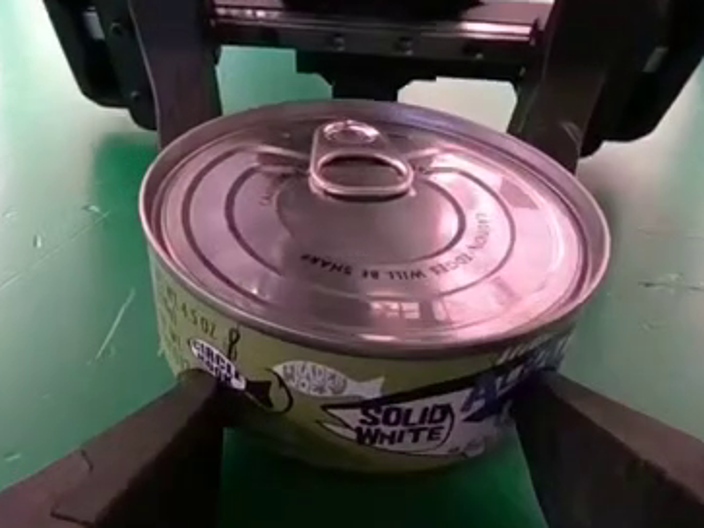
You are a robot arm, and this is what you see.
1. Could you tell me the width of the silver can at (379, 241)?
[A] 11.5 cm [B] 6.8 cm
B
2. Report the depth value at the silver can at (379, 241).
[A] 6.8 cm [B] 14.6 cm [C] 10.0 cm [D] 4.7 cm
C
